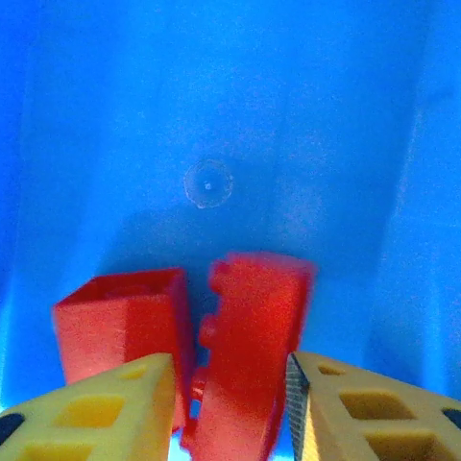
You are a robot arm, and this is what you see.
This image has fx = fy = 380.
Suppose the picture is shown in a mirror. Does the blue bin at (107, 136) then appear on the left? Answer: no
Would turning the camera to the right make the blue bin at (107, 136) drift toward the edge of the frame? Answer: yes
